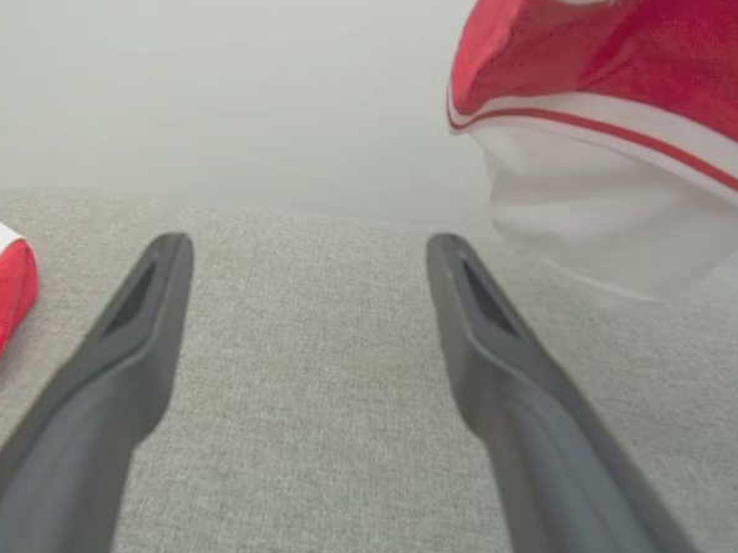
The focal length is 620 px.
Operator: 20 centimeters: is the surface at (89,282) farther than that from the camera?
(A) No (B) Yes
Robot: B
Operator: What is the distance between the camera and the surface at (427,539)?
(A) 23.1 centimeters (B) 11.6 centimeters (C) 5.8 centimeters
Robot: A
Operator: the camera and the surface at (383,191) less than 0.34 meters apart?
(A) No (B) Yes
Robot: A
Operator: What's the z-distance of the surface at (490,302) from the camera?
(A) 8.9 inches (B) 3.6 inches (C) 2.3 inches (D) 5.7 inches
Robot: B
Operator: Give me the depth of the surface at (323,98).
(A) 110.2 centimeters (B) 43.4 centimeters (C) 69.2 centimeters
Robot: C
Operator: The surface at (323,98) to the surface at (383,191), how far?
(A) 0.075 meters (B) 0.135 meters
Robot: B
